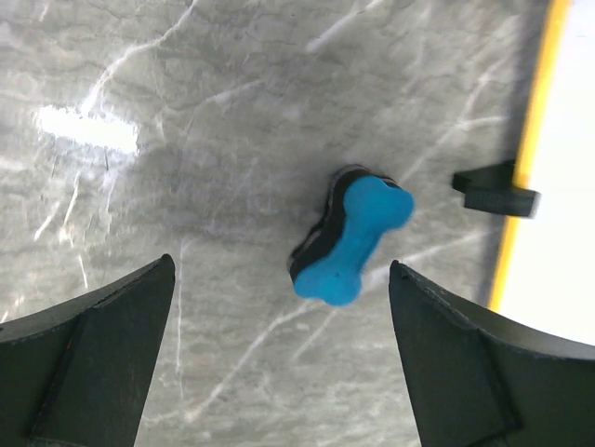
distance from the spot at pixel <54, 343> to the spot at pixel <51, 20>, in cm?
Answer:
11.9 centimeters.
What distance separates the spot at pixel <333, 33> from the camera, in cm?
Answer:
14.9 centimeters.
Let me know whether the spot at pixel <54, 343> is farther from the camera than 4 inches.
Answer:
No.
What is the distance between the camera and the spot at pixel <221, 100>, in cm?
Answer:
15.3 centimeters.
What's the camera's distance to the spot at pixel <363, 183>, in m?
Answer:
0.163 meters.
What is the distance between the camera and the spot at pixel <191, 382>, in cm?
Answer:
23.3 centimeters.
